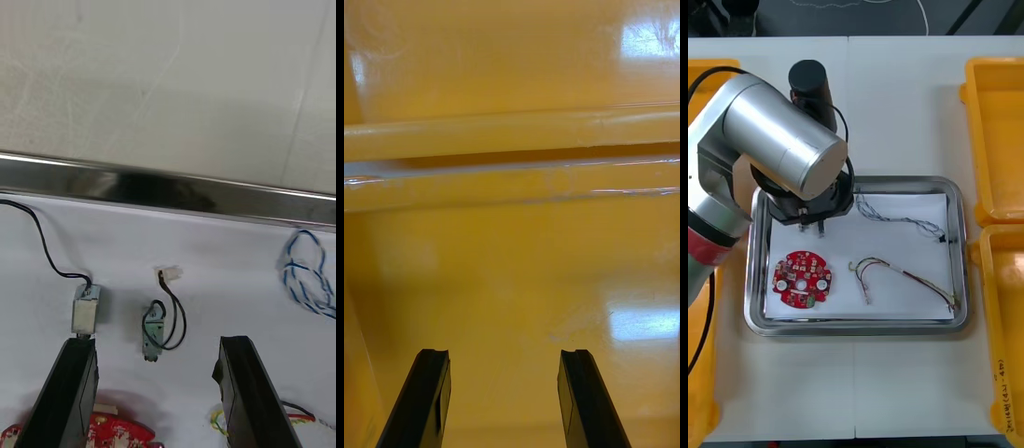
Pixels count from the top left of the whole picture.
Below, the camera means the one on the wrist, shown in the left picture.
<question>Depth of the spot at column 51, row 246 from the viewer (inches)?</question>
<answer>4.8in</answer>
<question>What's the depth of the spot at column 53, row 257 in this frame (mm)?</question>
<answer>124mm</answer>
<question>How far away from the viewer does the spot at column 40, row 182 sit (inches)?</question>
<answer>3.4in</answer>
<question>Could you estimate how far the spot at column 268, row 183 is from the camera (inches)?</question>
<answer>4.9in</answer>
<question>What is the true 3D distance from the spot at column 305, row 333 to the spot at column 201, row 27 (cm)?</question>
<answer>16.1cm</answer>
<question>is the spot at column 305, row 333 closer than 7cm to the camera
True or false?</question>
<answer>false</answer>
